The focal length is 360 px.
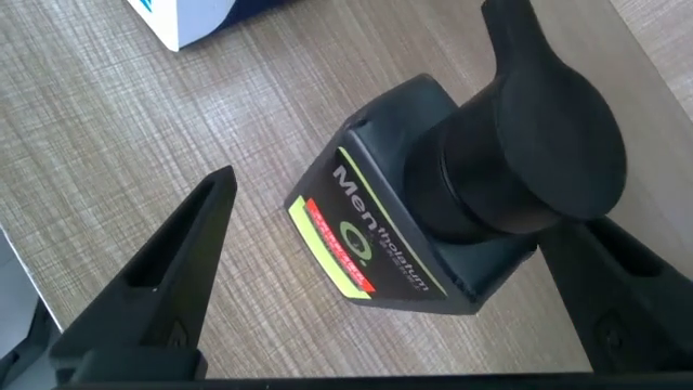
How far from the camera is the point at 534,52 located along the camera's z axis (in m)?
0.066

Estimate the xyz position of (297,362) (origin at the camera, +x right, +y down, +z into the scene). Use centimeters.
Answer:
(-2.3, 8.2, 16.9)

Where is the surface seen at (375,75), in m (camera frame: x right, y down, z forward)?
(0.019, -0.074, 0.225)

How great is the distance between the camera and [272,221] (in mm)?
182

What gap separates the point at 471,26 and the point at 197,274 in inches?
10.31

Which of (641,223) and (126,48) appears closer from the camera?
(126,48)

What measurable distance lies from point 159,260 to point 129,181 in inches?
4.05

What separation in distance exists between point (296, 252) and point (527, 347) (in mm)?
152

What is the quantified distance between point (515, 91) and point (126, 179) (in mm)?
169

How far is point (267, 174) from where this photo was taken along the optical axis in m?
0.187

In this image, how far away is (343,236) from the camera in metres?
0.126

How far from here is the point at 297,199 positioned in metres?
0.154

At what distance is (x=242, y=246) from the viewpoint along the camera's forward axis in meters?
0.174

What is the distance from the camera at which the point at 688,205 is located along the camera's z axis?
304mm

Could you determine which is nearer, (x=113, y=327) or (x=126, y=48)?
(x=113, y=327)

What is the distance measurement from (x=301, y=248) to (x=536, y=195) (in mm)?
137

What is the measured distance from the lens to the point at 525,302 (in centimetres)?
21.9

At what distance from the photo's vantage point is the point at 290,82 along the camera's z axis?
0.671 feet

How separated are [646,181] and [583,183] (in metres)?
0.311

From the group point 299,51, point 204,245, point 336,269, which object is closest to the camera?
point 204,245

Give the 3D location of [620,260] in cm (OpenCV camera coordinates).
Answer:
(6.3, 1.6, 8.0)

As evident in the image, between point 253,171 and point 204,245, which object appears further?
point 253,171

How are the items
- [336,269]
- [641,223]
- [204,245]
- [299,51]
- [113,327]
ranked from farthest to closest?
[641,223], [299,51], [336,269], [204,245], [113,327]
